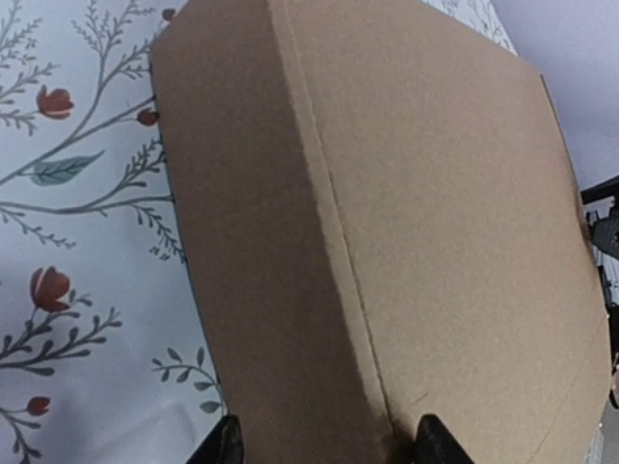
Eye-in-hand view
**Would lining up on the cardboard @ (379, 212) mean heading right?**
yes

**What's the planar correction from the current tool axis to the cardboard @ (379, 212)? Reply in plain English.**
The sideways and vertical offset from the gripper's axis to the cardboard @ (379, 212) is 1.2 cm to the right and 4.2 cm up.

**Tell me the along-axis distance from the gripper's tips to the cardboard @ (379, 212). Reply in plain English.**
Counting only the direction the gripper points, the cardboard @ (379, 212) is ahead of the jaw tips by 3.1 cm.

